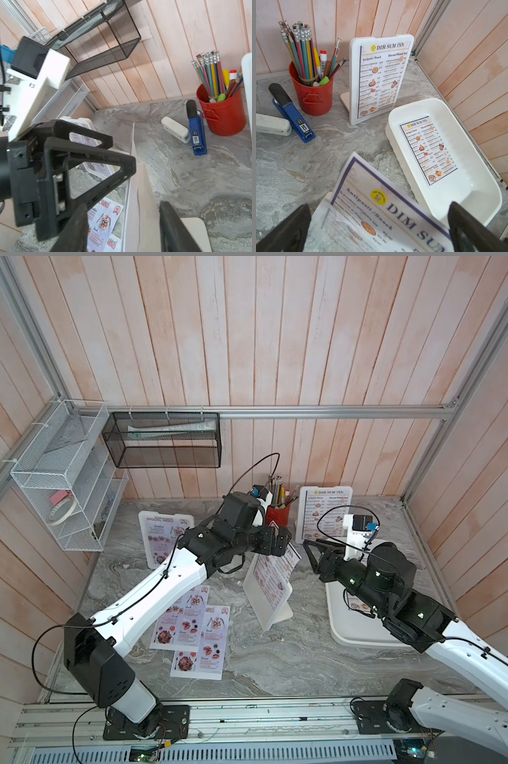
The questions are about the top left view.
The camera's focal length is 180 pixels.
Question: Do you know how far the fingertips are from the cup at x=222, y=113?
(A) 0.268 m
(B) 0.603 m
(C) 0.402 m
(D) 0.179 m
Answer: (C) 0.402 m

